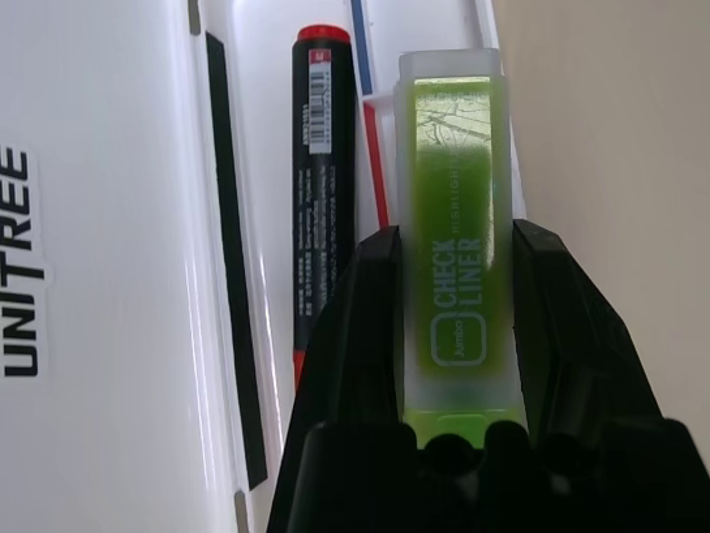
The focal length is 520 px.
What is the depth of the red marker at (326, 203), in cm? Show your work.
Actual span ~ 1.7 cm
Edge pixels: (293, 203), (355, 203)
Span in the image = 355 - 293 = 62 px
Distance from the camera = focal length * actual span / span in the image = 520 * 1.7 / 62 = 14.3 cm
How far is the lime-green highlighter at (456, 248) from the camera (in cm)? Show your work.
Actual span ~ 2.4 cm
Edge pixels: (403, 251), (511, 245)
Span in the image = sqrt((511 - 403)**2 + (251 - 245)**2) = 108 px
Distance from the camera = focal length * actual span / span in the image = 520 * 2.4 / 108 = 11.6 cm
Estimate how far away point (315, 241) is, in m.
0.143
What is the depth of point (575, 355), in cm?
7.8
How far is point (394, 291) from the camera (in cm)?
9.5
